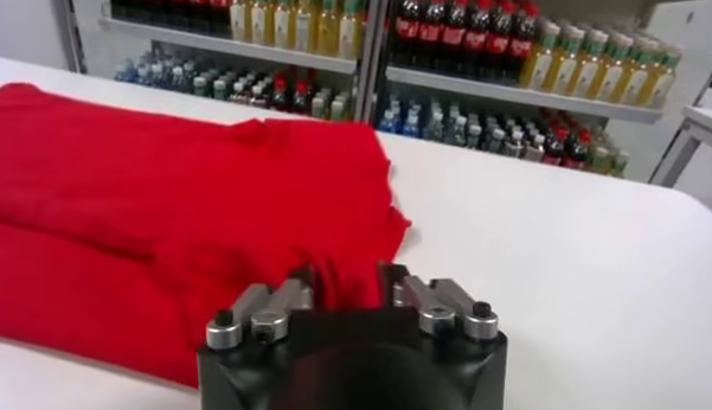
camera-to-pixel (626,346) distance ... 11 inches
pixel (597,280) depth value ... 13 inches
pixel (274,84) camera distance ... 57 inches
estimated 3D distance, pixel (597,280) to pixel (626,346) ... 3 inches
pixel (151,282) to pixel (496,63) dist ... 50 inches
camera range to pixel (404,220) ... 14 inches
pixel (496,63)/pixel (151,282) closer to camera ... pixel (151,282)
Euclidean distance pixel (274,84) to pixel (404,220) ... 49 inches
